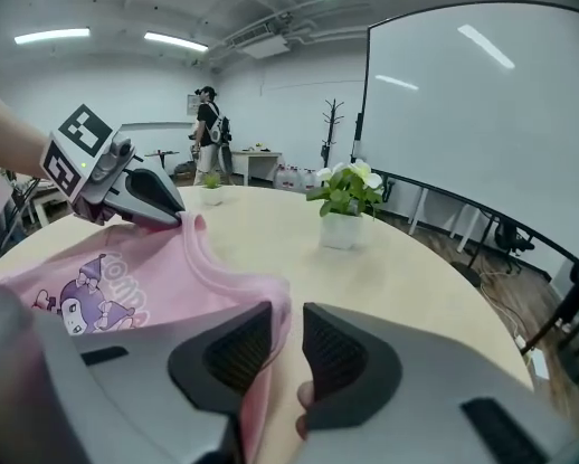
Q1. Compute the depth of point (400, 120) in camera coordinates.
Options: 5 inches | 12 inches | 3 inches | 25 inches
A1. 25 inches

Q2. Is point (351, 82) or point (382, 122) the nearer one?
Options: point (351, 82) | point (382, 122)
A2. point (382, 122)

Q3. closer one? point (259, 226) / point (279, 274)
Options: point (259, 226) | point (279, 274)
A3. point (279, 274)

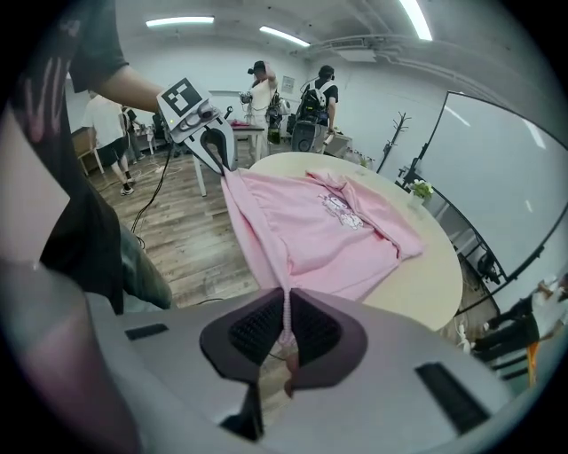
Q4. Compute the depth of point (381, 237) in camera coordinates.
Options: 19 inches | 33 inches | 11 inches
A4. 11 inches

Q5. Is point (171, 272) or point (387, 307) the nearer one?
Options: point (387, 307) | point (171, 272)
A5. point (387, 307)

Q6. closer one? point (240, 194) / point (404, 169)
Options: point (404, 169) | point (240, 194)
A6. point (240, 194)

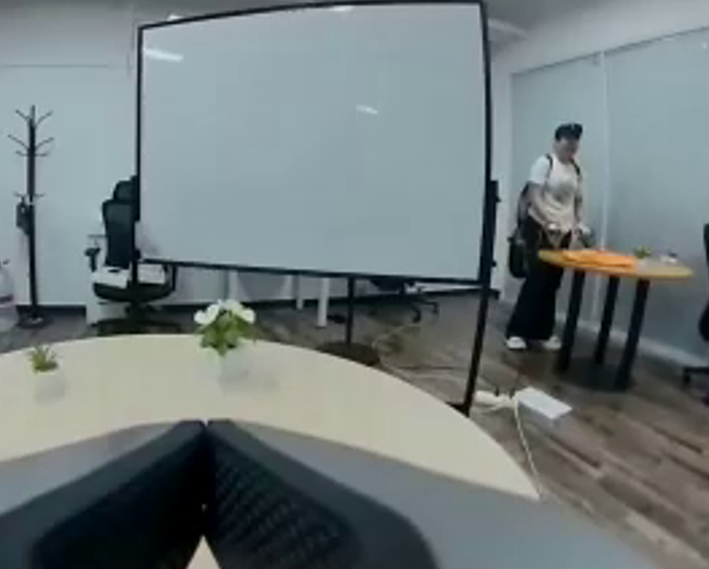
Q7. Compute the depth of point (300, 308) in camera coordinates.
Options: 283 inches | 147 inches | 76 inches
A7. 147 inches

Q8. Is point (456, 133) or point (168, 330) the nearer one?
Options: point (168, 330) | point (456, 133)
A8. point (456, 133)

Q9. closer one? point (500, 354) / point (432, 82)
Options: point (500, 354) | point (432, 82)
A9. point (432, 82)

